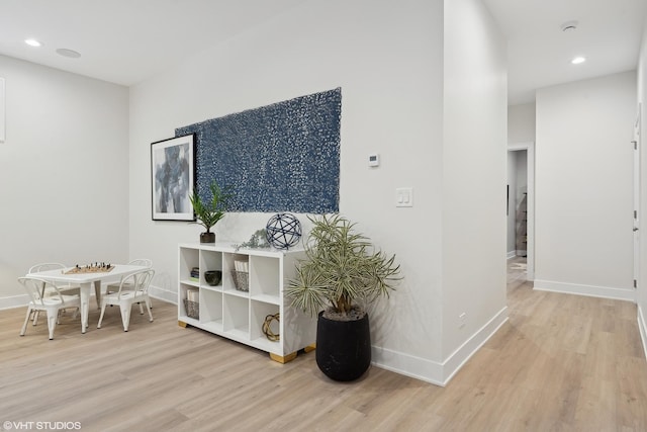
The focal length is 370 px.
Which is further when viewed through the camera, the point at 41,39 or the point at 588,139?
the point at 588,139

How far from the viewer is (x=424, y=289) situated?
2.43 meters

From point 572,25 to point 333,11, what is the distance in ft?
7.58

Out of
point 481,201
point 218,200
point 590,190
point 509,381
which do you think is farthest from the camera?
point 590,190

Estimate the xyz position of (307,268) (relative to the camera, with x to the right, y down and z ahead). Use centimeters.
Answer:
(-10, 35, 245)

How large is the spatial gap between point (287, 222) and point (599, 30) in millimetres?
3513

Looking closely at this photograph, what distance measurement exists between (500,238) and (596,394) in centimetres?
159

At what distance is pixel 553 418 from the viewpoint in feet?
6.44

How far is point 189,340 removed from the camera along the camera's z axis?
3.16 meters

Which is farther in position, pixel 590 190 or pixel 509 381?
pixel 590 190

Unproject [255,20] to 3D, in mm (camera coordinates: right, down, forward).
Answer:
(-632, -1807, 3424)

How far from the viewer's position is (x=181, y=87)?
4402mm

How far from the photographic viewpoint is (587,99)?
15.8 feet

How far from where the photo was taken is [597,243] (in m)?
4.76

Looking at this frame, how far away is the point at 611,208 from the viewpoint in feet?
15.3

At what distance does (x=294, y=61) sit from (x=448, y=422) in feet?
9.35

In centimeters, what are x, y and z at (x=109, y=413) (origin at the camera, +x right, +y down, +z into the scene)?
(-116, 107, 200)

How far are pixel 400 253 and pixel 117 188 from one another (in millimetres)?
4326

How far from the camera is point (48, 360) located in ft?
8.95

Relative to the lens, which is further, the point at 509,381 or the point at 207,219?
the point at 207,219

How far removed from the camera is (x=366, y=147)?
8.87 ft

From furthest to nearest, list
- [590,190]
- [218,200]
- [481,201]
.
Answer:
[590,190] > [218,200] > [481,201]

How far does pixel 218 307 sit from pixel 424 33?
281cm
